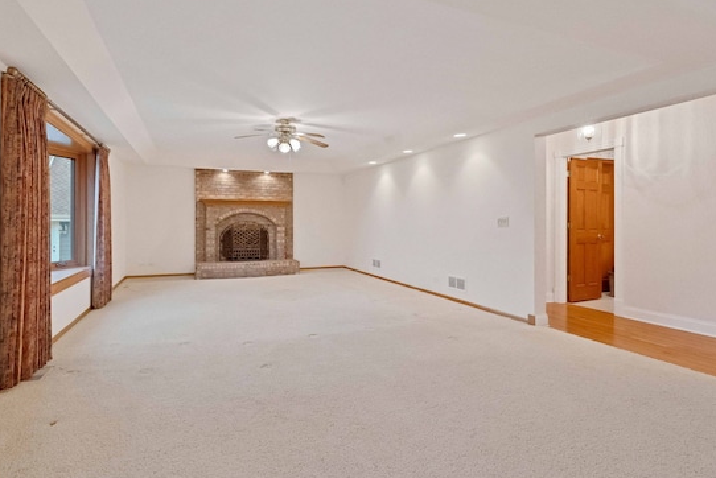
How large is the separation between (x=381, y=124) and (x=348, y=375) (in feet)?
11.1

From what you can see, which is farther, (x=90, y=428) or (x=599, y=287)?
(x=599, y=287)

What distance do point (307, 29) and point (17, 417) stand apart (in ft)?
9.94

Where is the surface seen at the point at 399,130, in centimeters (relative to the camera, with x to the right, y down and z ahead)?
(58, -154, 540)

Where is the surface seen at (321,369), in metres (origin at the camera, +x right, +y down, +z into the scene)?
(-0.30, 1.05, 3.14)

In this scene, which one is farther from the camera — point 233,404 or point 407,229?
point 407,229

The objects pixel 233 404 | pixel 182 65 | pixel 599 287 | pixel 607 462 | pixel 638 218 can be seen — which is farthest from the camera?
pixel 599 287

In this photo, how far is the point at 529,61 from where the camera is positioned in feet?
10.1

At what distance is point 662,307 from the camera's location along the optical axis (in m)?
4.70

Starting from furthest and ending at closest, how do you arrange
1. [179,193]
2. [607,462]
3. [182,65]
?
1. [179,193]
2. [182,65]
3. [607,462]

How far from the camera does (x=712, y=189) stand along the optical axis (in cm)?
424

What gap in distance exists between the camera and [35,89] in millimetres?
2885

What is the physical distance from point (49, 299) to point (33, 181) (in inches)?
39.6

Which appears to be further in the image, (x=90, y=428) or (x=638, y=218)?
(x=638, y=218)

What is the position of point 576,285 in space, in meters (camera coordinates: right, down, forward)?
(3.28, 0.70, 5.99)

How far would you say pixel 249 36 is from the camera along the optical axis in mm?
2612

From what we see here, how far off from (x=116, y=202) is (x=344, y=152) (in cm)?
426

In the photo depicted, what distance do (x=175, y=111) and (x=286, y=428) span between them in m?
3.84

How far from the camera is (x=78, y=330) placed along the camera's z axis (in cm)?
412

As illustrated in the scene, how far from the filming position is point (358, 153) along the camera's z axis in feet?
24.1

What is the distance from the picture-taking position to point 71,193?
4959 millimetres

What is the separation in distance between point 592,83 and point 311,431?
3.58 meters

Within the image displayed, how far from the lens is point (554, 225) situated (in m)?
5.92
